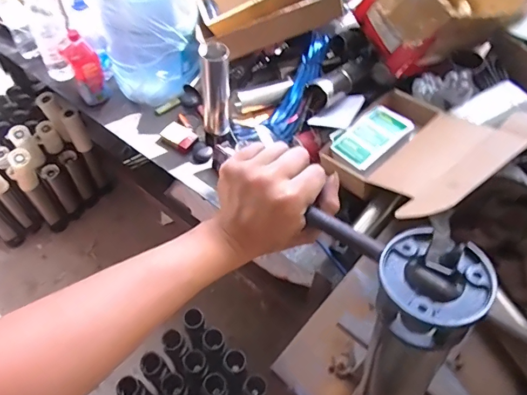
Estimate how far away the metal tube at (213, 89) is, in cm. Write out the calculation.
Edges: (214, 40), (217, 137)
True span ≈ 23.4 cm
Span in the image = √((217 - 214)² + (137 - 40)²) = 97 px
Focal length ≈ 430 px
Distance from the camera = focal length · true span / span in the image = 430 · 23.4 / 97 = 103.7 cm
